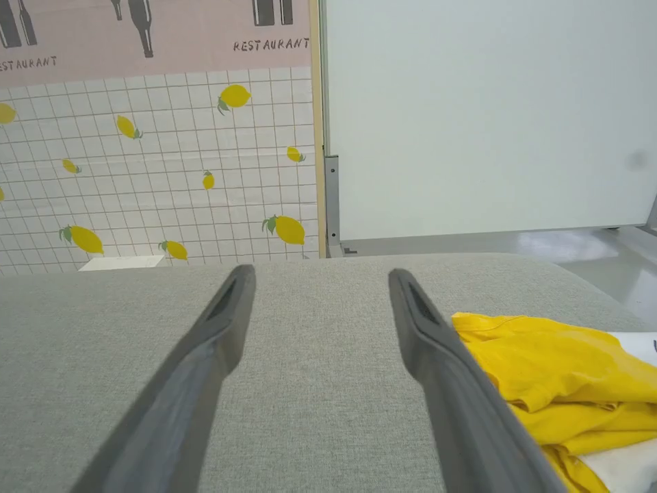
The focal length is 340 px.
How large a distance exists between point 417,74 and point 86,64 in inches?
33.15

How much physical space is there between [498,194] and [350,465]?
1.114 metres

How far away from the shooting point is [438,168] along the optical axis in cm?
107.8

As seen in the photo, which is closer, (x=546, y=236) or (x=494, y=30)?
(x=494, y=30)

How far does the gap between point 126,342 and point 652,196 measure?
5.140 ft

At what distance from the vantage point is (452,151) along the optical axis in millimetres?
1058

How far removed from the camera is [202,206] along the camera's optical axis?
916 millimetres

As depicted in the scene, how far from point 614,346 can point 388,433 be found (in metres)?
0.184

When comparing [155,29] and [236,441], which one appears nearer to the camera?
[236,441]

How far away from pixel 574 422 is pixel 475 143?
1.000 meters

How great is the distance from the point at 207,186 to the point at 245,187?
10.1 centimetres

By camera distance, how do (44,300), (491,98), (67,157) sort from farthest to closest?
1. (491,98)
2. (67,157)
3. (44,300)

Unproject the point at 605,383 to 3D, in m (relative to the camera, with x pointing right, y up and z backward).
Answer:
(0.164, -0.081, -0.204)

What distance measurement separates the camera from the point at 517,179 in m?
1.110

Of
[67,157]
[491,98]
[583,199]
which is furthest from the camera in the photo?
[583,199]

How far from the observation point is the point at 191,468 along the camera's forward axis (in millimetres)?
60

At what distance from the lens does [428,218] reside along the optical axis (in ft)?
3.781

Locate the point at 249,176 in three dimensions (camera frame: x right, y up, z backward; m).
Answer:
(-0.209, 0.185, -0.888)

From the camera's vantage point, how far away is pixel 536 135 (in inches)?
41.49

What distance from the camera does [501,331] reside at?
0.951ft

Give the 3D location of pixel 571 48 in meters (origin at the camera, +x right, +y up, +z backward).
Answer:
(0.678, 0.552, -0.951)

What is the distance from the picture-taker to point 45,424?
221mm
